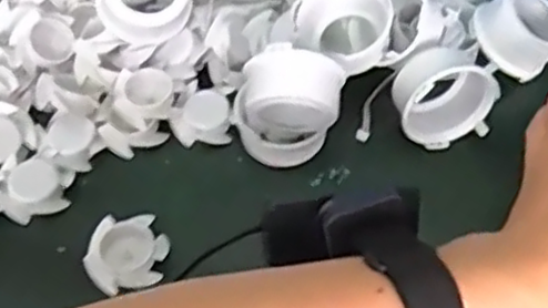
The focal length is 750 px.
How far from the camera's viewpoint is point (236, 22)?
1.447 feet

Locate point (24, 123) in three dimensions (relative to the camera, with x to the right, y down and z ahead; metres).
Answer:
(-0.140, -0.017, 0.424)

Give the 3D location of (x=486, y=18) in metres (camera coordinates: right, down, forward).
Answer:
(0.127, -0.081, 0.447)

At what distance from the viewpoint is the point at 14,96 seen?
1.408 ft

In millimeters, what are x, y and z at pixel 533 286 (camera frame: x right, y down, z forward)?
(101, 51, 300)

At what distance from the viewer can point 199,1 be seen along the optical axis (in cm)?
46.4

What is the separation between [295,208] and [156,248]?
0.347ft

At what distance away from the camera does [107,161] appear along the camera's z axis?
0.431m

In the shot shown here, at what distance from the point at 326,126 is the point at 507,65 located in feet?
0.395

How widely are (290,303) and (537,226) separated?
114 millimetres

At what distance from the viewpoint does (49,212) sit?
0.413 metres

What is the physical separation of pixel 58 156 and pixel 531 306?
0.258 meters

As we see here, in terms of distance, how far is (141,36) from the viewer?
425mm

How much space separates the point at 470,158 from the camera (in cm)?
43.5

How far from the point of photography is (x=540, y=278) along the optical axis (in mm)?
300

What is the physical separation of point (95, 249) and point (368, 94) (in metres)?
0.179

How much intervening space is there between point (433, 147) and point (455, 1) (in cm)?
10.3

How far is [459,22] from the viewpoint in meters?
0.459
